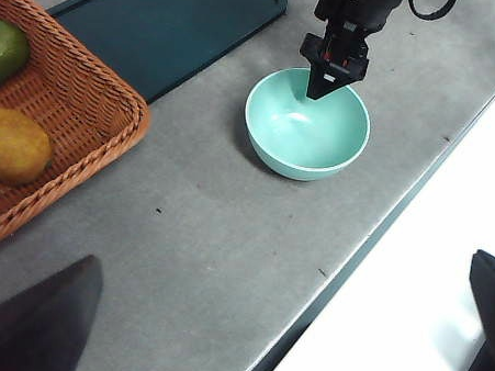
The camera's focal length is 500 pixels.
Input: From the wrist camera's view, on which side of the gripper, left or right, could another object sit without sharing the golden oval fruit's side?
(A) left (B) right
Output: B
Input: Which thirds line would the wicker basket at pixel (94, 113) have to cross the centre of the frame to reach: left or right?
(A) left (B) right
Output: B
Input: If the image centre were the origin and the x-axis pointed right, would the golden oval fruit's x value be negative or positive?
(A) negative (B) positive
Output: A
